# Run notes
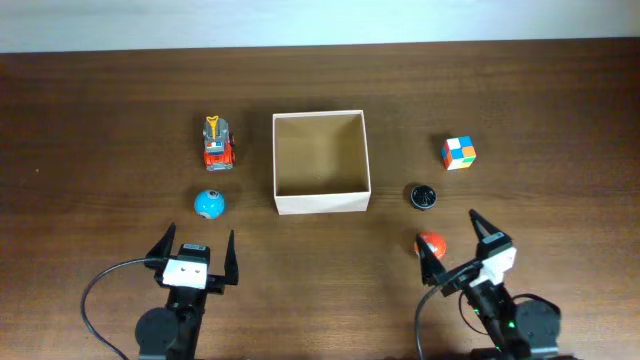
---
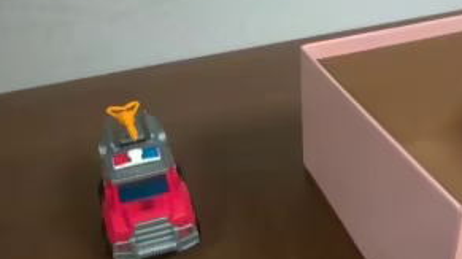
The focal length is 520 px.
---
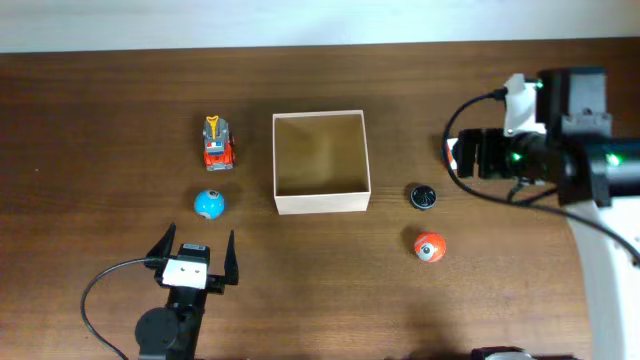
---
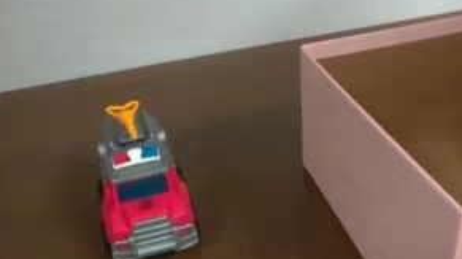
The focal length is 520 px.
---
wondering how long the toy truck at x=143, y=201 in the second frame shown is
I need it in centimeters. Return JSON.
{"estimate_cm": 10.9}

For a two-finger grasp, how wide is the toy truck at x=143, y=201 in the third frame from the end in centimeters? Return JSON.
{"estimate_cm": 5.2}

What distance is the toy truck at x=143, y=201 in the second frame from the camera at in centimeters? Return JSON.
{"estimate_cm": 33.6}

